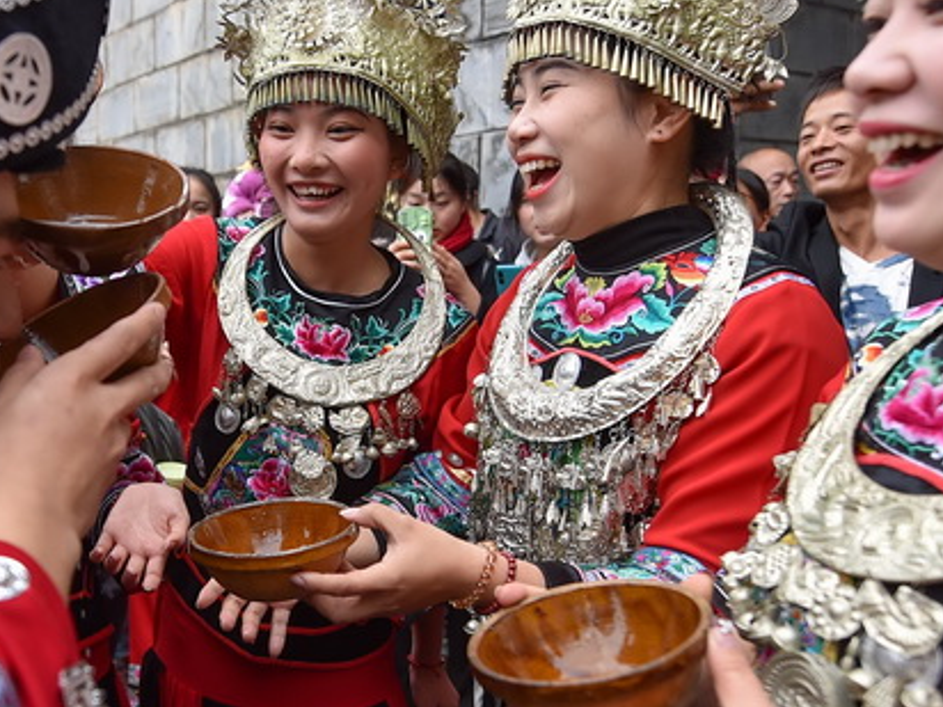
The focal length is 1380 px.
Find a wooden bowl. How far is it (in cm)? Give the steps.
Location: (598, 655)
Opposite edges: (472, 660), (708, 650)
Span in the image = sqrt((708 - 472)**2 + (660 - 650)**2) = 236 px
True span ~ 13.8 cm
Distance = focal length * true span / span in the image = 1380 * 13.8 / 236 = 80.7 cm
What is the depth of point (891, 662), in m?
0.723
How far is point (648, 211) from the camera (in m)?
1.200
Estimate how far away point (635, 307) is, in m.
1.151
